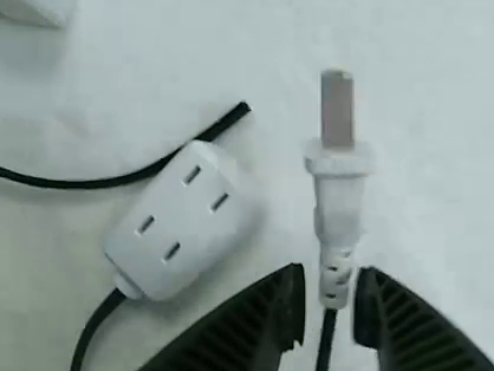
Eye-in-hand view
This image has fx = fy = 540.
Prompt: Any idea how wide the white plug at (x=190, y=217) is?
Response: About 0.030 meters

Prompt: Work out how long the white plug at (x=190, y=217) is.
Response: About 0.056 meters

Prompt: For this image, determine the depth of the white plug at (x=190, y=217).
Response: About 0.160 meters

